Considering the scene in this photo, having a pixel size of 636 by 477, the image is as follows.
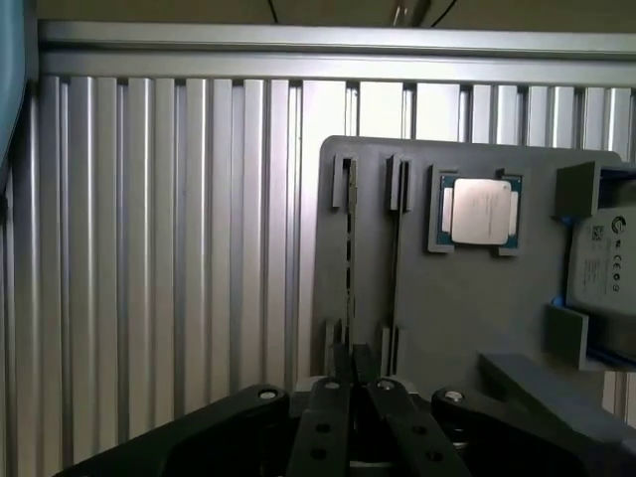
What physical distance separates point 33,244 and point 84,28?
154 mm

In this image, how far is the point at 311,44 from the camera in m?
0.27

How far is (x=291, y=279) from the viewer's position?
0.903 feet

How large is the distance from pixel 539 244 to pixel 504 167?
5.9 cm

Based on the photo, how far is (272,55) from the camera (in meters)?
0.27

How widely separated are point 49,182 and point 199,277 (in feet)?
0.41

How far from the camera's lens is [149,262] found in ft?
0.89

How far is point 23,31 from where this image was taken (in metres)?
0.23

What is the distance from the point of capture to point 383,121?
0.27 metres

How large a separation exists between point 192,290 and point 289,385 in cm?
9.5

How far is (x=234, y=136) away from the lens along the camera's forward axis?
0.897 ft

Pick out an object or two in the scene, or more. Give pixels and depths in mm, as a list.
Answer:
- thin ram (350, 248): 270 mm
- gray holder (467, 298): 271 mm

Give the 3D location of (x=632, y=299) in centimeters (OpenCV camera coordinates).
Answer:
(17.2, 3.1, 21.1)

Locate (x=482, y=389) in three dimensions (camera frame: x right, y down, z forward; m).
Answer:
(0.116, 0.103, 0.273)

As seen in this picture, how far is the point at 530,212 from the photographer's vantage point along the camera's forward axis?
0.883 ft
